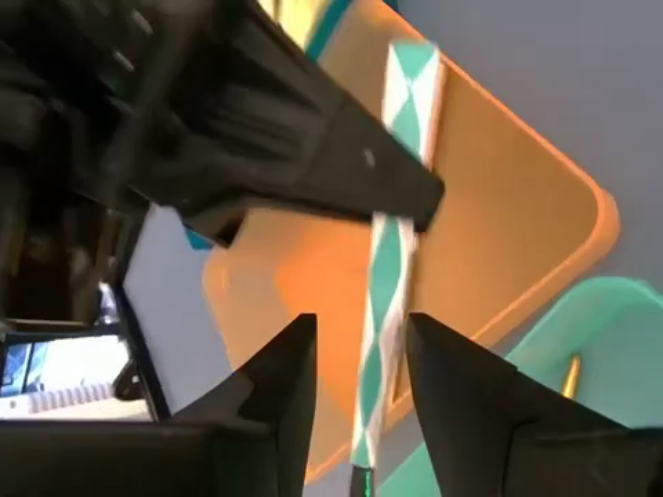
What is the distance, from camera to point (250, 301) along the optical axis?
37.4 centimetres

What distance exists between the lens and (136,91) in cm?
10.1

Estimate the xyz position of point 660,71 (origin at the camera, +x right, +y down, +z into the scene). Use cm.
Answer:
(14.6, -7.9, 20.1)

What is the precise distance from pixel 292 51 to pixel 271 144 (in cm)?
2.3

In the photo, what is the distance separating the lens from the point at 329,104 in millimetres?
108

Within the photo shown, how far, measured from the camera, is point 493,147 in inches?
9.95

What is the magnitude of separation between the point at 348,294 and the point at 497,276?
11.6 cm

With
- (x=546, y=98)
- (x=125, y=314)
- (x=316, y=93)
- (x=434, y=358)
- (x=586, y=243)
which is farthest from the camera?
(x=125, y=314)

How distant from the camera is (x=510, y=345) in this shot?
242mm

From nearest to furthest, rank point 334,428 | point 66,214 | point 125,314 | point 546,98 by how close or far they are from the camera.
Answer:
1. point 66,214
2. point 546,98
3. point 334,428
4. point 125,314

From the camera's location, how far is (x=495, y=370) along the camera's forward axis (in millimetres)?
75

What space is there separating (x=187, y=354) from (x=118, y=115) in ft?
1.52

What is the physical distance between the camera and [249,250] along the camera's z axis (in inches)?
14.84

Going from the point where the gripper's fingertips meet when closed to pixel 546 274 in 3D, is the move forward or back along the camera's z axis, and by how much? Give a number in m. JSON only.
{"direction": "forward", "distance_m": 0.117}

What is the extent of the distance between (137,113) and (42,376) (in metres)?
3.55

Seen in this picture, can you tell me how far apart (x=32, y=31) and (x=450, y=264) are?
22.9 cm

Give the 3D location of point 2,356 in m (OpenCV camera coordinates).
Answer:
(-1.540, 0.507, 2.020)

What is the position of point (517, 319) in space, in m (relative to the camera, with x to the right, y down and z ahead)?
(0.098, 0.038, 0.238)

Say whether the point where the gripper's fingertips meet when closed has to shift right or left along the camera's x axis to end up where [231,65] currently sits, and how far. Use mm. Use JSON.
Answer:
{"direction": "left", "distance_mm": 31}

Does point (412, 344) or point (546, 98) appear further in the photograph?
point (546, 98)

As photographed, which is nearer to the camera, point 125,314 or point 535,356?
point 535,356

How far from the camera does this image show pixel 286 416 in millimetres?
63

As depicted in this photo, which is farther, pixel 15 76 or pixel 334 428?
pixel 334 428

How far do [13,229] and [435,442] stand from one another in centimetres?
11.9

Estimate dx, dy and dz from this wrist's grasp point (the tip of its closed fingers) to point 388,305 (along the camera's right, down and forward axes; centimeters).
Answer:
(0.7, -0.6, 0.0)

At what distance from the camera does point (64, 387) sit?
173.7cm

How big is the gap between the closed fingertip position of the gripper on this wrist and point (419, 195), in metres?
0.04
